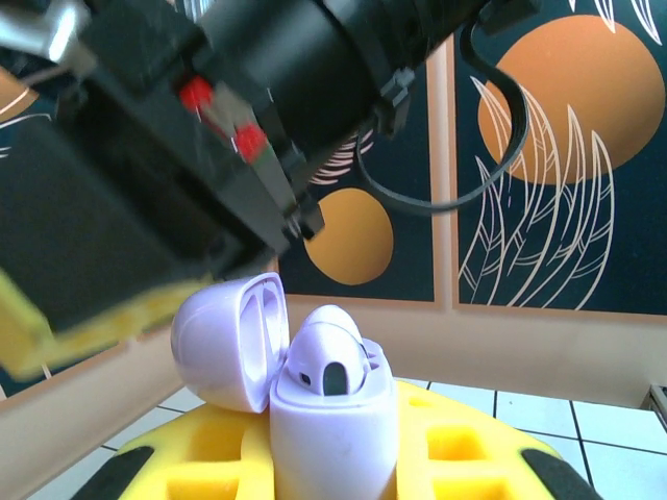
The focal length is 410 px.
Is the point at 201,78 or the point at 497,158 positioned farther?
the point at 497,158

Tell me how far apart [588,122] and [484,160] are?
146mm

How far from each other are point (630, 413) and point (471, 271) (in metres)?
0.285

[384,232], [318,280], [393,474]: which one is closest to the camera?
[393,474]

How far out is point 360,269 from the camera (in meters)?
0.764

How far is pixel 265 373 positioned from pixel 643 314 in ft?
2.318

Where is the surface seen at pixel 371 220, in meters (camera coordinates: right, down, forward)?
(0.071, -0.057, 0.736)

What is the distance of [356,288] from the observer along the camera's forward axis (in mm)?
774

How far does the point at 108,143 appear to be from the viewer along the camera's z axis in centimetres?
10.9

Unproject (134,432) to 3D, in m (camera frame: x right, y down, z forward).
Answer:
(-0.283, 0.260, 0.587)

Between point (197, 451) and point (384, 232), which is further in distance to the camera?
point (384, 232)

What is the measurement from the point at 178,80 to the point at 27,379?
0.586m

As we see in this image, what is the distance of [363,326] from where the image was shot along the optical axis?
0.782m

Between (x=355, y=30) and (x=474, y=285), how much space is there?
2.087 feet

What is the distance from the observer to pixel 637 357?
0.610 metres

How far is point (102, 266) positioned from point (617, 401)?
76.5 centimetres

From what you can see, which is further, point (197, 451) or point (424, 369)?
point (424, 369)

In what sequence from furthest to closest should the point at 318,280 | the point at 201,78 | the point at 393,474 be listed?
the point at 318,280, the point at 201,78, the point at 393,474

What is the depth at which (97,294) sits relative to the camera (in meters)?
0.095

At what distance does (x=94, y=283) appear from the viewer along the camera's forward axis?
3.76 inches

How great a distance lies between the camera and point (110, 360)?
0.616 m

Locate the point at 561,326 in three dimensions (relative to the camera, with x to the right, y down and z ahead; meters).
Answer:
(0.362, 0.117, 0.644)

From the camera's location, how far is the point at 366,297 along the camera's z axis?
2.528 ft
